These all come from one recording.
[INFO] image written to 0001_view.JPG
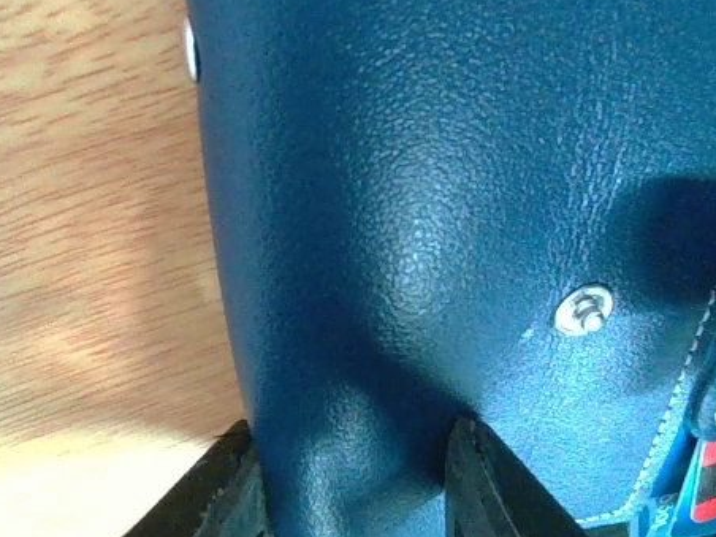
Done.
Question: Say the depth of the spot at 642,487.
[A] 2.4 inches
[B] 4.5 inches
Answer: [B]

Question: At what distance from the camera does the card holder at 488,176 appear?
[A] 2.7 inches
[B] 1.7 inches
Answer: [A]

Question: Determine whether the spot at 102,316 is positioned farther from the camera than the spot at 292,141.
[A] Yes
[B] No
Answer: [A]

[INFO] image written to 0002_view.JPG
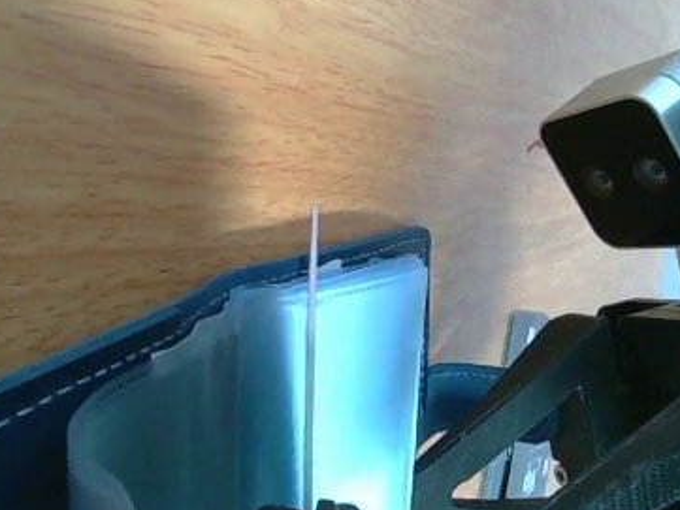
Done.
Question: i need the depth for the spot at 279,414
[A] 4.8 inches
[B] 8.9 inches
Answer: [A]

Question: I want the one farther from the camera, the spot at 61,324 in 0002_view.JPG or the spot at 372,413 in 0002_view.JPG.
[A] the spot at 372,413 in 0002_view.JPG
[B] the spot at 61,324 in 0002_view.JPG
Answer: [A]

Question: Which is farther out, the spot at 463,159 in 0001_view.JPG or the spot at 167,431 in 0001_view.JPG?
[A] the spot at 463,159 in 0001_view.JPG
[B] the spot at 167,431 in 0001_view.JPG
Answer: [B]

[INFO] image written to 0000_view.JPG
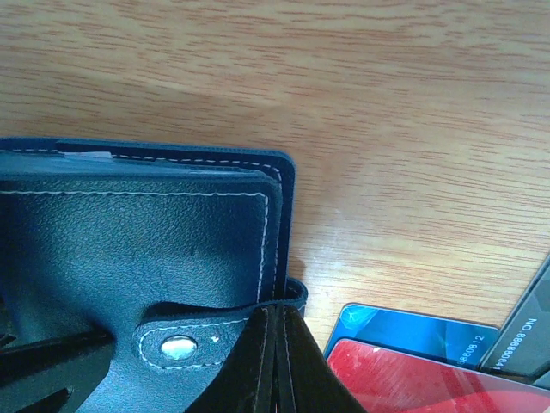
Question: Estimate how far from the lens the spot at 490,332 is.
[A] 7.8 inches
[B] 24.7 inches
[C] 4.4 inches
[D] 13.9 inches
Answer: [C]

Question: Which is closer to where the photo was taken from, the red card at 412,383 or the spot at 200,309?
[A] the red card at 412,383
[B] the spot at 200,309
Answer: [B]

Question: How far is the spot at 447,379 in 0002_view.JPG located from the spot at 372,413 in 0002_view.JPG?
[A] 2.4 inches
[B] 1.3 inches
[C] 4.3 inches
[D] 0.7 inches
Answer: [A]

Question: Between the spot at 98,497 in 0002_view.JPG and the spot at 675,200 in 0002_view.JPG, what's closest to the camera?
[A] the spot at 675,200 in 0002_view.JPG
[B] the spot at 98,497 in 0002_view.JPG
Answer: [B]

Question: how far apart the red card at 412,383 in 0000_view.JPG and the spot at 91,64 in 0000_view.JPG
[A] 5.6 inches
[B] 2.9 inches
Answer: [A]

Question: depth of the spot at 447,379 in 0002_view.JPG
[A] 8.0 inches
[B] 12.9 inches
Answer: [A]

